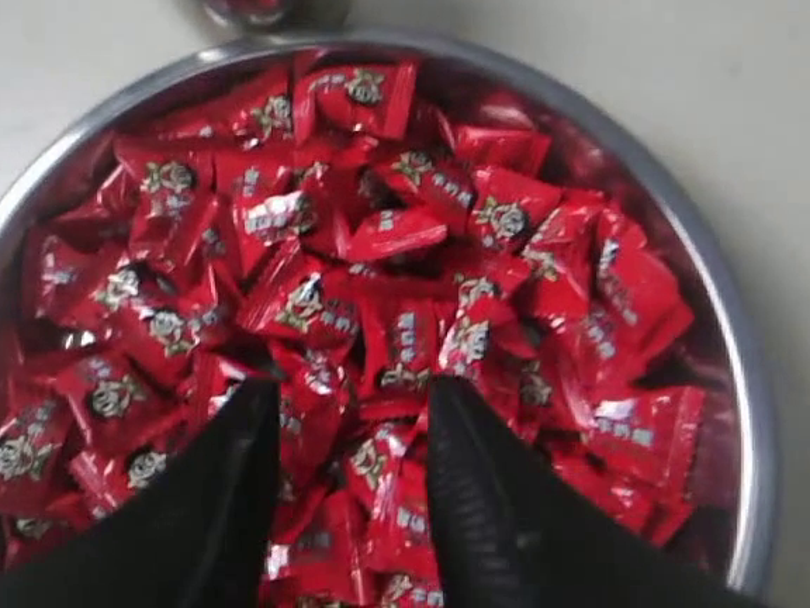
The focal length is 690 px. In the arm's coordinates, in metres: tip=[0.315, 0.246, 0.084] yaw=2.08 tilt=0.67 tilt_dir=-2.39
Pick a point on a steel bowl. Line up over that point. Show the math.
Steel bowl: pixel (595, 154)
Where the gripper would land: (400, 433)
Error right in the image ≈ 0.059 m
Error up in the image ≈ 0.081 m
Image right, in the arm's axes = (cos(yaw), sin(yaw)) = (cos(2.08), sin(2.08)) = (-0.487, 0.873)
Image up, in the arm's axes = (-sin(yaw), cos(yaw)) = (-0.873, -0.487)
Move = error right * image right + error up * image up = 0.059 * (-0.487, 0.873) + 0.081 * (-0.873, -0.487) = (-0.099, 0.012) m
Goal = tip + move = (0.315, 0.246) + (-0.099, 0.012) = (0.216, 0.258) m
Length of the move = sqrt((-0.099)^2 + 0.012^2) = 0.100 m
Lined up before the move (within 0.02 m)? 0.100 >= 0.02, so no
